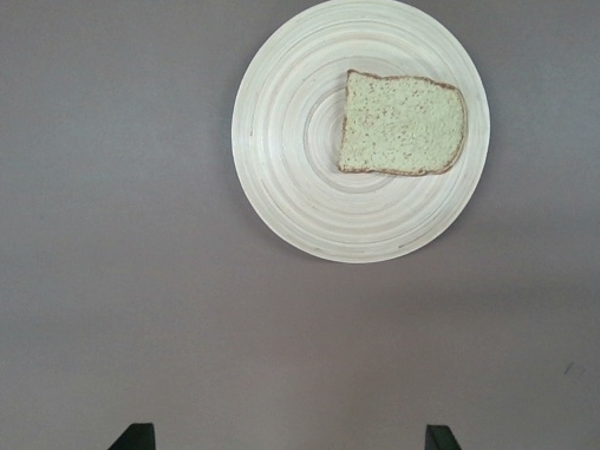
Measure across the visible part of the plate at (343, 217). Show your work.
Physical span: about 30.1 cm
Opposite edges: (246, 72), (475, 187)
Apparent span = sqrt((475 - 246)^2 + (187 - 72)^2) = 256 px
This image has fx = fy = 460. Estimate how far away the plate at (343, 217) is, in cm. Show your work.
Depth = focal length * physical span / apparent span = 460 * 30.1 / 256 = 54.1 cm
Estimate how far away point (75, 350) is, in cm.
65.3
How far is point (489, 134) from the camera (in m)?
0.525
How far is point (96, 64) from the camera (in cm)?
56.3
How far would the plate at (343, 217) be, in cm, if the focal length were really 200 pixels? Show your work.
Depth = focal length * physical span / apparent span = 200 * 30.1 / 256 = 23.5 cm
